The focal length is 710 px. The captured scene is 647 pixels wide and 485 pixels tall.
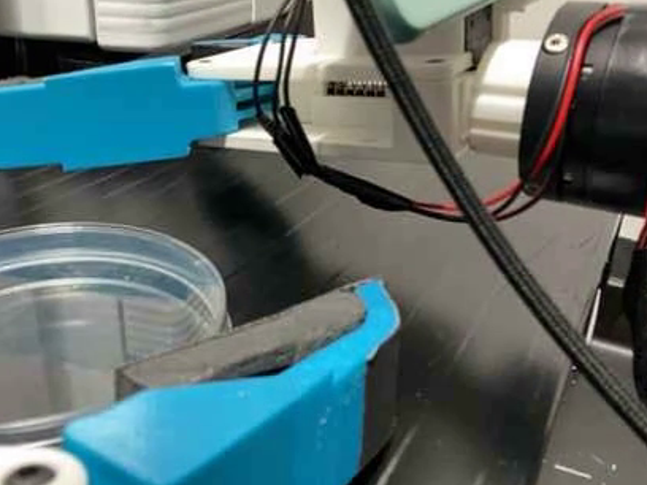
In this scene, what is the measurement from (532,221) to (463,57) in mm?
114

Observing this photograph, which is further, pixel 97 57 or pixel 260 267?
pixel 97 57

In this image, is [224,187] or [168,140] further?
[224,187]

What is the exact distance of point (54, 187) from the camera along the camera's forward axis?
0.991ft

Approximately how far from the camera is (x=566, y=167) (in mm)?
201

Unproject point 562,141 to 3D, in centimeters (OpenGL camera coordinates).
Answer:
(6.3, 2.7, -19.6)

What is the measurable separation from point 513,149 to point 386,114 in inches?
1.53

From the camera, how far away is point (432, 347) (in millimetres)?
214

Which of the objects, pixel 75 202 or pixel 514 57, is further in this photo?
pixel 75 202

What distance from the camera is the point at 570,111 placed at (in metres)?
0.194

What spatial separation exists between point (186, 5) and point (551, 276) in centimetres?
24.2

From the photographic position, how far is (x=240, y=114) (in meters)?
0.242

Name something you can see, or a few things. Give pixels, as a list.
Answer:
- clear petri dish (8, 351)

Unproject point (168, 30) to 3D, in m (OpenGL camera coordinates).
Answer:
(-0.082, 0.113, -0.373)

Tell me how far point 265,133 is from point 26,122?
0.261ft

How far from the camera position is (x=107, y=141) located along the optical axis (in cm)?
23.6

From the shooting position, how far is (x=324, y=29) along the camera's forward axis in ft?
0.728

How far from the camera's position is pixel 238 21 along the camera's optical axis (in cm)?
45.0
